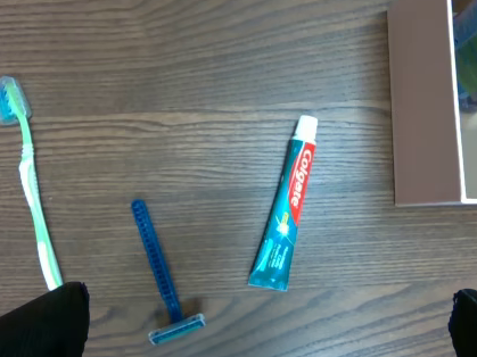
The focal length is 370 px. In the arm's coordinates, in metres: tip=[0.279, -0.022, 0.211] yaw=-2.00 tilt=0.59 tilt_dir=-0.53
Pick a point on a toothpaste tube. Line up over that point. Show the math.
Toothpaste tube: at (272, 267)
Going straight down, the gripper lands at: (252, 244)
Error right in the image ≈ 0.017 m
Error up in the image ≈ -0.018 m
Image right, in the arm's axes = (cos(yaw), sin(yaw)) = (cos(-2.00), sin(-2.00)) = (-0.416, -0.909)
Image up, in the arm's axes = (-sin(yaw), cos(yaw)) = (0.909, -0.416)
Move = error right × image right + error up × image up = 0.017 × (-0.416, -0.909) + (-0.018) × (0.909, -0.416) = (-0.023, -0.008) m
Goal = tip + move = (0.279, -0.022) + (-0.023, -0.008) = (0.256, -0.030) m
Distance to move = √((-0.023)² + (-0.008)²) = 0.024 m
Lined up before moving (within 0.02 m)? 0.024 ≥ 0.02, so no
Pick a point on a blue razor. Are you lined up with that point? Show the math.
Blue razor: at (183, 326)
Going straight down, the gripper lands at: (252, 244)
Error right in the image ≈ -0.052 m
Error up in the image ≈ -0.062 m
Image right, in the arm's axes = (cos(yaw), sin(yaw)) = (cos(-2.00), sin(-2.00)) = (-0.416, -0.909)
Image up, in the arm's axes = (-sin(yaw), cos(yaw)) = (0.909, -0.416)
Move = error right × image right + error up × image up = -0.052 × (-0.416, -0.909) + (-0.062) × (0.909, -0.416) = (-0.035, 0.073) m
Goal = tip + move = (0.279, -0.022) + (-0.035, 0.073) = (0.244, 0.051) m
Distance to move = √((-0.035)² + 0.073²) = 0.081 m
Lined up (within 0.02 m)? 0.081 ≥ 0.02, so no
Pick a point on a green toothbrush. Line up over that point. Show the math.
Green toothbrush: at (9, 102)
Going straight down, the gripper lands at: (252, 244)
Error right in the image ≈ -0.201 m
Error up in the image ≈ 0.114 m
Image right, in the arm's axes = (cos(yaw), sin(yaw)) = (cos(-2.00), sin(-2.00)) = (-0.416, -0.909)
Image up, in the arm's axes = (-sin(yaw), cos(yaw)) = (0.909, -0.416)
Move = error right × image right + error up × image up = -0.201 × (-0.416, -0.909) + 0.114 × (0.909, -0.416) = (0.187, 0.135) m
Goal = tip + move = (0.279, -0.022) + (0.187, 0.135) = (0.466, 0.113) m
Distance to move = √(0.187² + 0.135²) = 0.231 m
Lined up before moving (within 0.02 m)? 0.231 ≥ 0.02, so no
